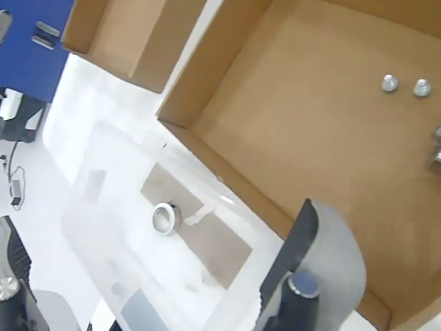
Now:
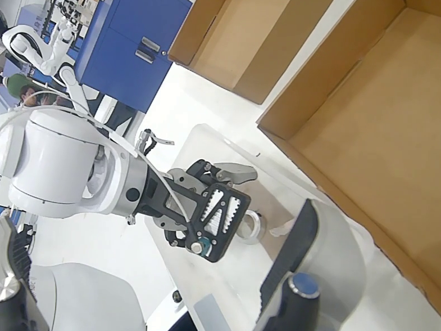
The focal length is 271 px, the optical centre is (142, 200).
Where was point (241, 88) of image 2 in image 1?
[139, 77]
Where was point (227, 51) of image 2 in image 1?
[122, 38]
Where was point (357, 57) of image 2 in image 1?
[240, 41]
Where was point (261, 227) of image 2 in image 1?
[176, 218]
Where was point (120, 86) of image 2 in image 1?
[21, 77]
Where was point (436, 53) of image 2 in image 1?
[311, 34]
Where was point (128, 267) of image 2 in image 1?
[66, 266]
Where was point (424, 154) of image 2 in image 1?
[307, 134]
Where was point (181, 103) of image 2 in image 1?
[85, 95]
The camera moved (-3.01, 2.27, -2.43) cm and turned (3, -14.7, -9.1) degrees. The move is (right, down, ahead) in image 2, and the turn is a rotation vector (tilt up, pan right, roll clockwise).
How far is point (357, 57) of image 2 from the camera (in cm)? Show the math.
Match in image 1: (240, 41)
Lens distortion: too large to triangulate
Depth ~ 31.7 cm
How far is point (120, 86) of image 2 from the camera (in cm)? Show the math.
Match in image 1: (21, 77)
Lens distortion: too large to triangulate
Depth ~ 148.2 cm
